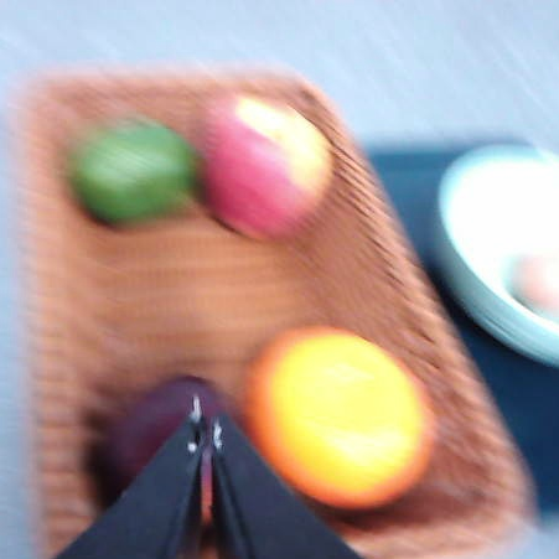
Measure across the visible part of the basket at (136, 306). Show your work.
True size ~ 20.1 cm
Edge pixels: (30, 333), (443, 315)
Apparent size = sqrt((443 - 30)**2 + (333 - 315)**2) = 413 px
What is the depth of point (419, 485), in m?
0.266
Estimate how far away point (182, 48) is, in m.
0.492
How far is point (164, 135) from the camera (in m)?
0.331
